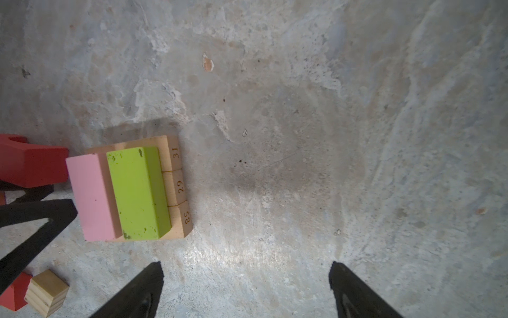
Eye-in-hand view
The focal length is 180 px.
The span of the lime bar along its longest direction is 6.0 cm.
